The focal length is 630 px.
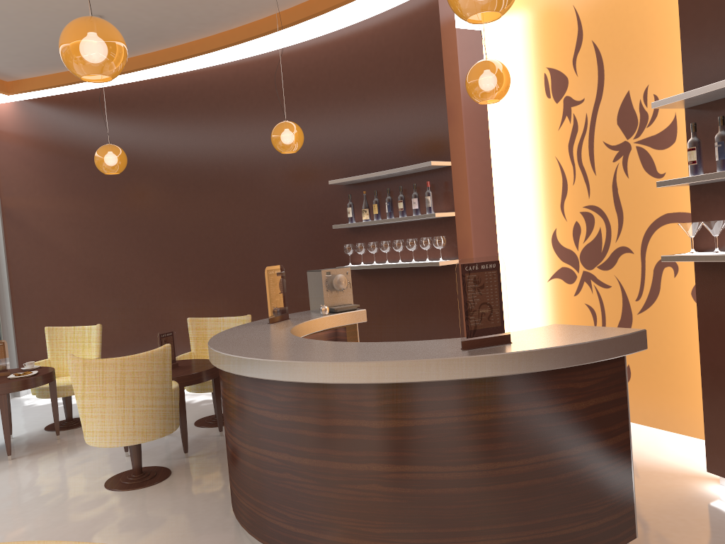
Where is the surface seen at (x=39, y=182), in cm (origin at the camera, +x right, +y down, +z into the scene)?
(-411, -114, 799)

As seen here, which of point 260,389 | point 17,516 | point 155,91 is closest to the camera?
point 260,389

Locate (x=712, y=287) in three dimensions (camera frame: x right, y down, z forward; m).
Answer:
(1.99, 0.09, 3.57)

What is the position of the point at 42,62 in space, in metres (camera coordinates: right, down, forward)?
(-3.67, -2.40, 7.21)

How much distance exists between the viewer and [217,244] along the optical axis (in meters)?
7.37

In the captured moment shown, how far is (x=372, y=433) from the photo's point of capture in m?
2.85

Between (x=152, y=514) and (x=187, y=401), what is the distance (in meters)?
3.20

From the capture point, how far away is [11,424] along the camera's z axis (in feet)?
20.3

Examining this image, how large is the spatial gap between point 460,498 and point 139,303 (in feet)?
19.5

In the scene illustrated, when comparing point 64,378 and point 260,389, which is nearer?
point 260,389

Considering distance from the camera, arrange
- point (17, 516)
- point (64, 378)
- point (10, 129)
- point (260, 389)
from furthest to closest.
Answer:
point (10, 129) > point (64, 378) > point (17, 516) > point (260, 389)

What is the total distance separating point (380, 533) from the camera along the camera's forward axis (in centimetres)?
287

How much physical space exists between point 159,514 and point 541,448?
255cm

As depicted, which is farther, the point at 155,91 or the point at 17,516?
the point at 155,91

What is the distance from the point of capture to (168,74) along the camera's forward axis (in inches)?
302

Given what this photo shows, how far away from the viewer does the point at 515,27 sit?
5.77 meters

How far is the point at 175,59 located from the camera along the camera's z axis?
7043mm

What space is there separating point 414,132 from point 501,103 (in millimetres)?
932

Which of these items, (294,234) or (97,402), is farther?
(294,234)

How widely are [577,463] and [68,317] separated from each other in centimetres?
702

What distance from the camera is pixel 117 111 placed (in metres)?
7.67

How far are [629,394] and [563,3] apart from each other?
10.8 feet

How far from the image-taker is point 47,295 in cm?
807
